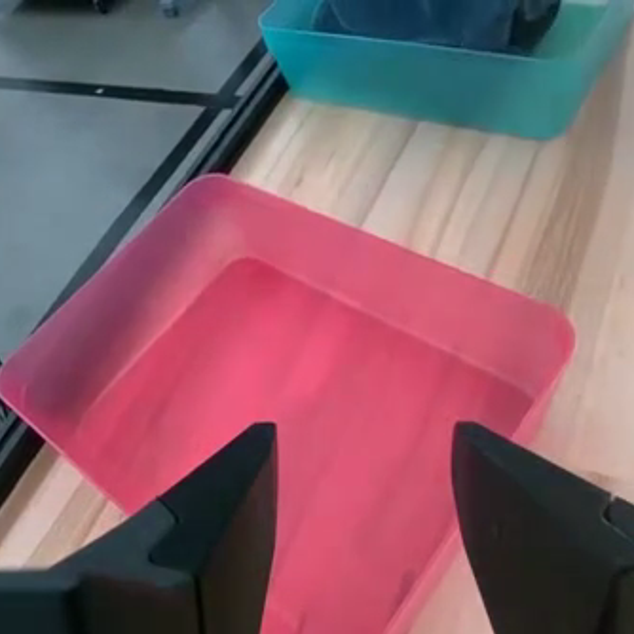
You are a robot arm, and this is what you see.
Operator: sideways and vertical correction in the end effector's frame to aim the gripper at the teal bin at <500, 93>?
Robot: 11.8 centimetres to the right, 7.6 centimetres up
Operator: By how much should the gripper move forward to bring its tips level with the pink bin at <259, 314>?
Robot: 29.1 centimetres
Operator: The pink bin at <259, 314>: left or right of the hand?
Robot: left
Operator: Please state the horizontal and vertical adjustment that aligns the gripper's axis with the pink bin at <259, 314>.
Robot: 4.6 centimetres to the left, 6.2 centimetres down
